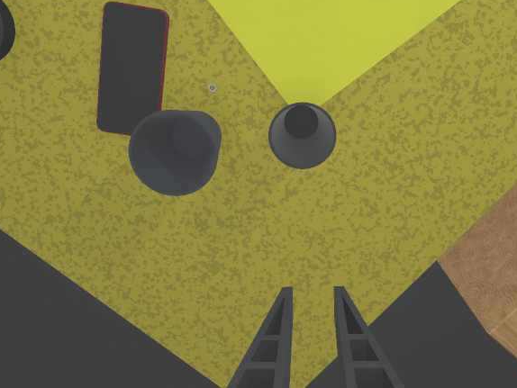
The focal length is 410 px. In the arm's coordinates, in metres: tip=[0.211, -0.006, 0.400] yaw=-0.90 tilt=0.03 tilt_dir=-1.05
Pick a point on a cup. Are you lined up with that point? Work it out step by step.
Cup: pixel (302, 135)
Going straight down, the gripper lands at: (300, 120)
Error right in the picture ≈ 0.002 m
Error up in the picture ≈ -0.020 m
Picture right, in the arm's axes = (cos(yaw), sin(yaw)) = (cos(-0.90), sin(-0.90)) = (0.622, -0.783)
Picture up, in the arm's axes = (-sin(yaw), cos(yaw)) = (0.783, 0.622)
Move = error right * picture right + error up * picture up = 0.002 * (0.622, -0.783) + (-0.020) * (0.783, 0.622) = (-0.014, -0.014) m
New position = tip + move = (0.211, -0.006) + (-0.014, -0.014) = (0.197, -0.020) m
Distance to move = sqrt((-0.014)^2 + (-0.014)^2) = 0.01980 m
Lined up (within 0.02 m)? 0.01980 < 0.02, so yes
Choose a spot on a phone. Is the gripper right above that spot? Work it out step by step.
Phone: pixel (131, 66)
Going straight down, the gripper lands at: (300, 120)
Error right in the picture ≈ -0.199 m
Error up in the picture ≈ 0.069 m
Picture right, in the arm's axes = (cos(yaw), sin(yaw)) = (cos(-0.90), sin(-0.90)) = (0.622, -0.783)
Picture up, in the arm's axes = (-sin(yaw), cos(yaw)) = (0.783, 0.622)
Move = error right * picture right + error up * picture up = -0.199 * (0.622, -0.783) + 0.069 * (0.783, 0.622) = (-0.070, 0.199) m
New position = tip + move = (0.211, -0.006) + (-0.070, 0.199) = (0.141, 0.193) m
Distance to move = sqrt((-0.070)^2 + 0.199^2) = 0.211 m
Lined up (within 0.02 m)? 0.211 >= 0.02, so no
